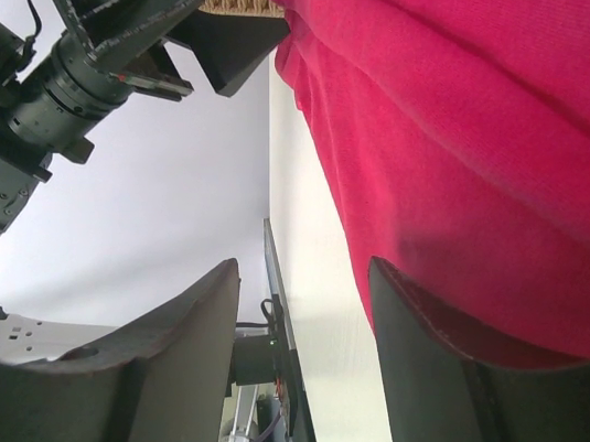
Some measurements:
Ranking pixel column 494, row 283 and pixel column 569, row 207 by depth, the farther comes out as pixel column 494, row 283.
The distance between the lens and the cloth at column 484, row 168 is 11.0 centimetres.
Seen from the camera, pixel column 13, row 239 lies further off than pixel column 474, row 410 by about 70.7 centimetres.
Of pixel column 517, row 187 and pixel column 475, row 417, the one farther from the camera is pixel column 517, row 187.
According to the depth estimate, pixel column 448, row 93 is 12.6 centimetres from the camera.
